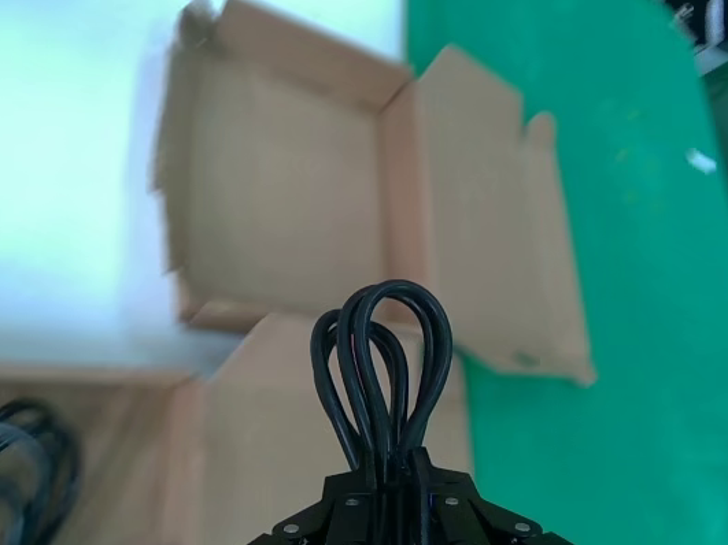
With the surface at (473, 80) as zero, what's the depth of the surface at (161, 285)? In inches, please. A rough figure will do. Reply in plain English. Something like -6 inches.
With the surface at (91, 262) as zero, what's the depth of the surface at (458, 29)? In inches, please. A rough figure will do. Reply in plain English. Something like 10 inches.
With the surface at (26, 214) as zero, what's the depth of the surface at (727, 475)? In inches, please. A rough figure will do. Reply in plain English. Something like 10 inches.
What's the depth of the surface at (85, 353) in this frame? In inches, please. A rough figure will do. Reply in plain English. It's about 13 inches away.
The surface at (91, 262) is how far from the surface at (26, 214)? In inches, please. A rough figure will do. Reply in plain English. About 2 inches.
